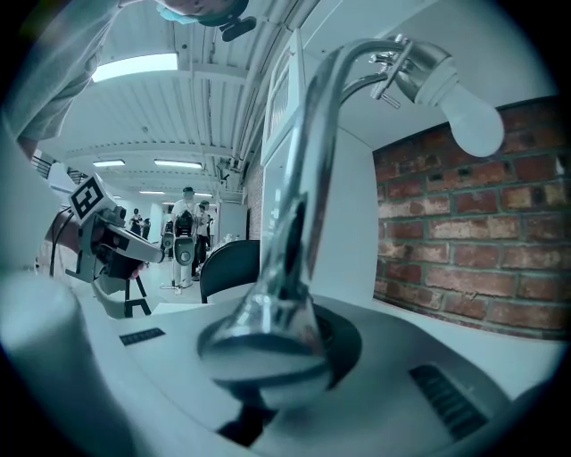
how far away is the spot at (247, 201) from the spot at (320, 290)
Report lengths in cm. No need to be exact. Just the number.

288

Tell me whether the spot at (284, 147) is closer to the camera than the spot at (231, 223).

yep

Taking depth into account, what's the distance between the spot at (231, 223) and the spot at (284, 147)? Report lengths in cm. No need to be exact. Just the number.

223

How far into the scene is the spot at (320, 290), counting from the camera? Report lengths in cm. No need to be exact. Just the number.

22

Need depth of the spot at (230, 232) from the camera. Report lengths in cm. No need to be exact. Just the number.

231

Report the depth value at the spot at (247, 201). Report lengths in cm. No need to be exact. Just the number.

287

